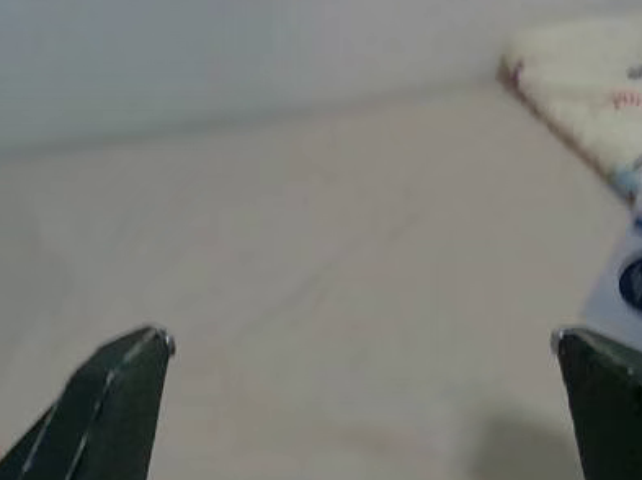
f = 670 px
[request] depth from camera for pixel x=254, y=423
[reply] Estimated at 57.0 centimeters.
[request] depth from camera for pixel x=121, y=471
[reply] Estimated at 8.7 centimeters.
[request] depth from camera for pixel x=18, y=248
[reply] Estimated at 80.8 centimeters.
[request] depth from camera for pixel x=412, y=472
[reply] Estimated at 52.1 centimeters.
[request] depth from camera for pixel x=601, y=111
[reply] Estimated at 86.8 centimeters.
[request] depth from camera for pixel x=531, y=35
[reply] Estimated at 101.6 centimeters.
